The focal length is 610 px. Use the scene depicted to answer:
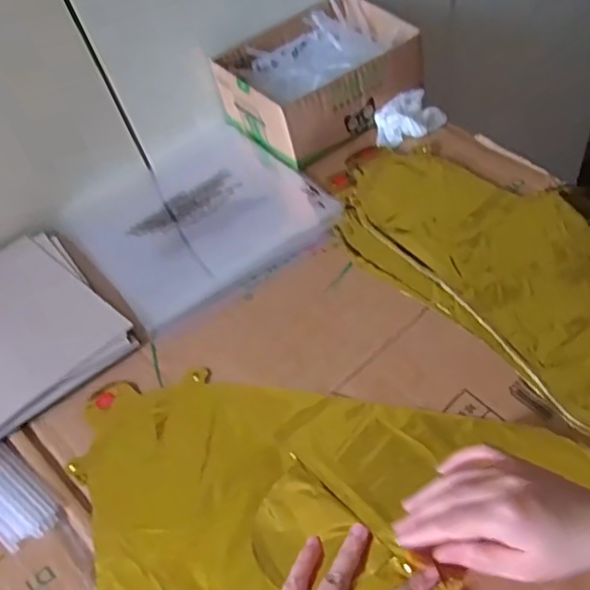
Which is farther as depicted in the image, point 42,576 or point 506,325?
point 506,325

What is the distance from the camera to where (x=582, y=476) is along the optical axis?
408 mm

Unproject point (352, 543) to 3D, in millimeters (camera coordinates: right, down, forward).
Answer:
(39, 170, 400)

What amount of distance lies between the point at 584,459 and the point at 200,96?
0.566 metres

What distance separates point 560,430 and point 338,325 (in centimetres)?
20.3

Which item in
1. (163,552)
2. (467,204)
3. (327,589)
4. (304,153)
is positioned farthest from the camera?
(304,153)

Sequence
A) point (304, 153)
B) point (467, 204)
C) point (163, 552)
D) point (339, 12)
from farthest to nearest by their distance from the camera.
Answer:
point (339, 12) > point (304, 153) > point (467, 204) > point (163, 552)

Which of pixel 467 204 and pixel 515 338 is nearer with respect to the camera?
pixel 515 338

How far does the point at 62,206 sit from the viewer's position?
27.35 inches

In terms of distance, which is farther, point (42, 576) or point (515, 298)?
point (515, 298)

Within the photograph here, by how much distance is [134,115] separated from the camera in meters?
0.728

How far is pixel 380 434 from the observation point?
0.451m

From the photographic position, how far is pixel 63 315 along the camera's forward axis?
0.583 metres

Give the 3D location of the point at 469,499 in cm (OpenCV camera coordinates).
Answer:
(10.5, 12.3, 34.1)

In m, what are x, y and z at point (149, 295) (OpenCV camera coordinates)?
(-0.152, 0.006, 0.721)

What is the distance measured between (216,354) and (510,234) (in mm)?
282

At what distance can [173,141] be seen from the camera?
740 millimetres

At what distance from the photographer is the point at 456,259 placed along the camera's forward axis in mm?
542

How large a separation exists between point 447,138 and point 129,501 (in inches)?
18.17

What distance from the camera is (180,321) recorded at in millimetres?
565

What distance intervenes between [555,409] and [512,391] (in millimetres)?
36

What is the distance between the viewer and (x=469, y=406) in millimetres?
457

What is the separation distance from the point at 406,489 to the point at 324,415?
88 millimetres
